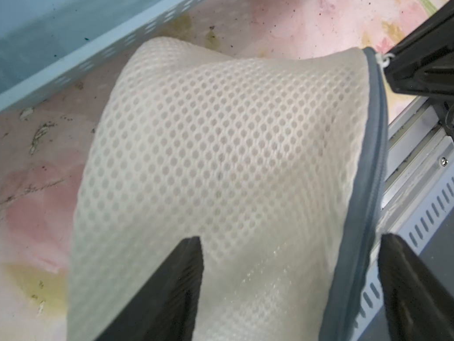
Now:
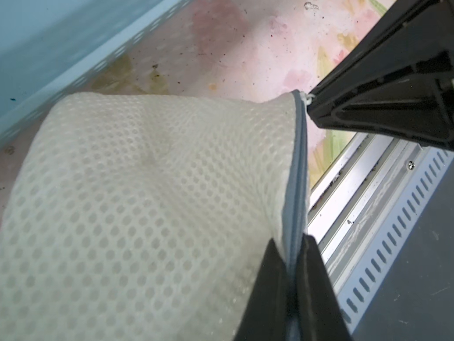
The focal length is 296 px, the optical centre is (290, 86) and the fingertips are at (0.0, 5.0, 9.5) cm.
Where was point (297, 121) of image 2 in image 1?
[373, 82]
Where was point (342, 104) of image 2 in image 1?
[426, 65]
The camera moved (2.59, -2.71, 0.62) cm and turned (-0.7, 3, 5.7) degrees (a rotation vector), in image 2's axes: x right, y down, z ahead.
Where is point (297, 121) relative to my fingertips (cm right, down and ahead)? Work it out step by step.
Match in image 1: (373, 82)
Lens distortion: small
With the camera's turn undone = (373, 82) rotated by (0.7, -3, -5.7) degrees = (356, 71)
Disparity in x = 356 − 297 = 59 px
Pixels from centre = 356 − 290 = 66 px
Depth = (focal length × move right − pixels from centre × move ahead) / disparity = (296 × 2.59 − 66 × 0.62) / 59 = (766.64 − 40.92) / 59 = 725.72 / 59 = 12.3 cm
Right of the camera = (x − centre x) × depth / focal length = (297 − 290) × 12.3 / 296 = 0.3 cm
Down from the camera = (y − centre y) × depth / focal length = (121 − 86) × 12.3 / 296 = 1.5 cm
From the fingertips = (right, down, depth) − fingertips = (0.3, 1.5, 12.3) − (0.0, 5.0, 9.5) = (0.3, -3.5, 2.8) cm
Would closing now pinch that exact spot? no
